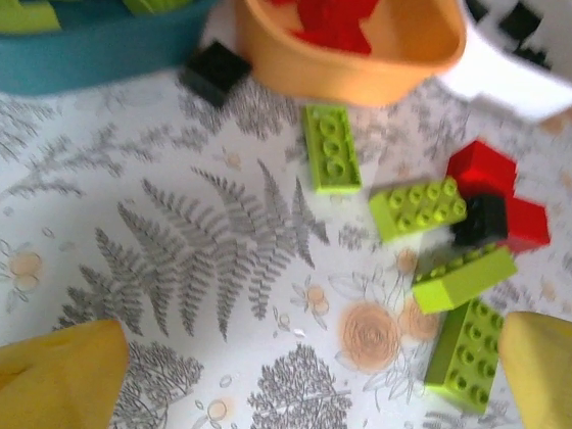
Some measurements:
Input: If a tool must reach the lime green brick seen at 455,282 from the side not facing the lime green lego seen at 329,139, is that right or left, from the camera's view?
Output: right
Input: Which side of the lime green lego seen at 329,139, right or left as the camera sees it, would you poke so that it slides farther from the lime green brick seen at 455,282?
Output: right
Input: Suppose the studs-up lime lego seen at 404,210 were carried across to the other side of the gripper. Would the gripper then be to the left of it, as the camera sees it?
Output: no
